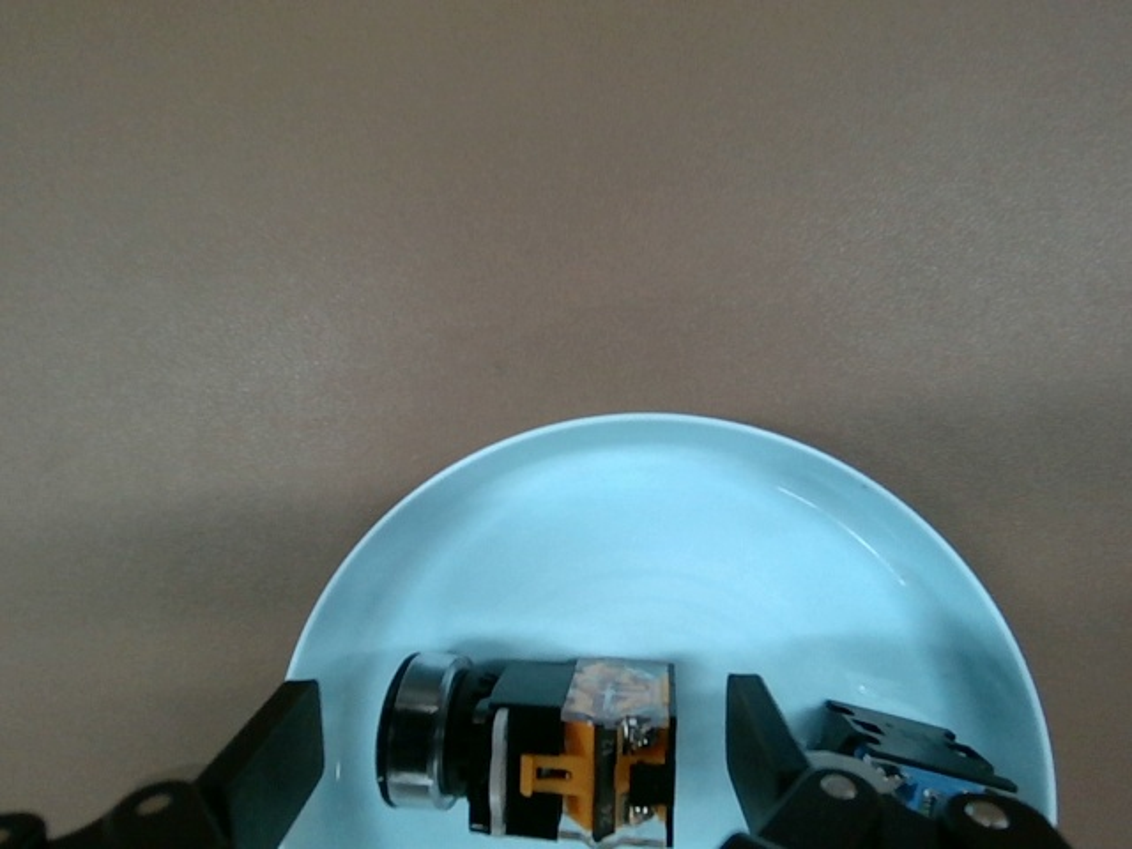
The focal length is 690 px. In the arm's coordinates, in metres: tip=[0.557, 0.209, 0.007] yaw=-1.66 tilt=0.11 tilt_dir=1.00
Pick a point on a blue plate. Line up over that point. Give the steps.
Blue plate: pixel (708, 513)
Going straight down, the gripper lands at: (528, 691)
Error right in the picture ≈ 0.045 m
Error up in the picture ≈ 0.040 m
Picture right, in the arm's axes = (cos(yaw), sin(yaw)) = (cos(-1.66), sin(-1.66)) = (-0.089, -0.996)
Picture up, in the arm's axes = (-sin(yaw), cos(yaw)) = (0.996, -0.089)
Move = error right × picture right + error up × picture up = 0.045 × (-0.089, -0.996) + 0.040 × (0.996, -0.089) = (0.036, -0.048) m
Goal = tip + move = (0.557, 0.209) + (0.036, -0.048) = (0.593, 0.161) m
Length of the move = √(0.036² + (-0.048)²) = 0.060 m
Lined up before the move (within 0.02 m)? 0.060 ≥ 0.02, so no
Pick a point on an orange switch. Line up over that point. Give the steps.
Orange switch: pixel (577, 773)
Going straight down, the gripper lands at: (528, 691)
Error right in the picture ≈ 0.014 m
Error up in the picture ≈ -0.010 m
Picture right, in the arm's axes = (cos(yaw), sin(yaw)) = (cos(-1.66), sin(-1.66)) = (-0.089, -0.996)
Picture up, in the arm's axes = (-sin(yaw), cos(yaw)) = (0.996, -0.089)
Move = error right × picture right + error up × picture up = 0.014 × (-0.089, -0.996) + (-0.010) × (0.996, -0.089) = (-0.011, -0.013) m
Goal = tip + move = (0.557, 0.209) + (-0.011, -0.013) = (0.546, 0.196) m
Length of the move = √((-0.011)² + (-0.013)²) = 0.017 m
Lined up before the move (within 0.02 m)? 0.017 < 0.02, so yes
